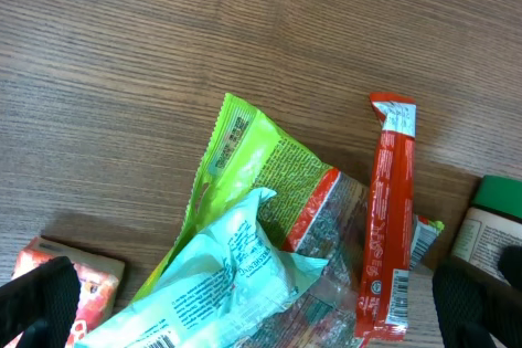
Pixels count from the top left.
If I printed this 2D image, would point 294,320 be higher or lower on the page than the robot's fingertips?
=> Lower.
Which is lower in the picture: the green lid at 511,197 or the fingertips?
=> The fingertips.
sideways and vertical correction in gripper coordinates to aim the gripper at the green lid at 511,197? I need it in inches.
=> 6.2in to the right, 2.0in down.
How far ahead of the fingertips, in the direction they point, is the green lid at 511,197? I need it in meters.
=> 0.115m.
